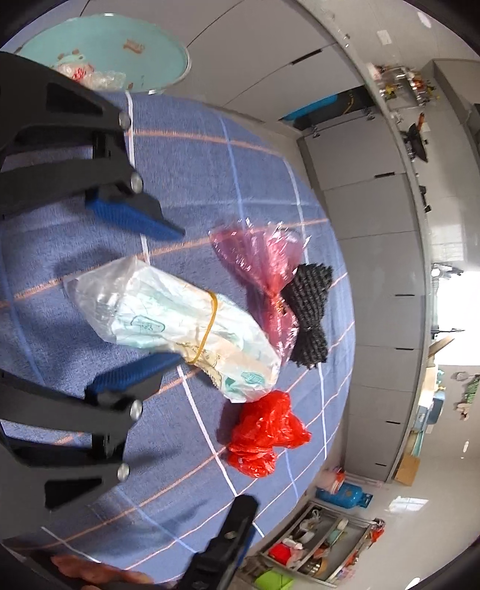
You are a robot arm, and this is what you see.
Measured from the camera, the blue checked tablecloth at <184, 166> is fifteen centimetres away.
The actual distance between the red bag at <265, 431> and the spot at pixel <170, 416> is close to eight centimetres.
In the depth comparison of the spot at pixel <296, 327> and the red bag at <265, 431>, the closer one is the red bag at <265, 431>.
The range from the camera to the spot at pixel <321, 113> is one hundred seventeen centimetres.
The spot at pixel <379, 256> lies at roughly one hundred thirty-two centimetres from the camera.
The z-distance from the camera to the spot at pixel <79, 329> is eleven centimetres.
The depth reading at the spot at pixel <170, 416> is fifteen centimetres.
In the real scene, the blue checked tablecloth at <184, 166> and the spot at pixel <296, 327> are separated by seventeen centimetres, point to point.
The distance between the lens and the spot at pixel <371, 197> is one hundred twenty-two centimetres.
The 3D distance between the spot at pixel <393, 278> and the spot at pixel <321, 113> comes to one hundred thirty centimetres.
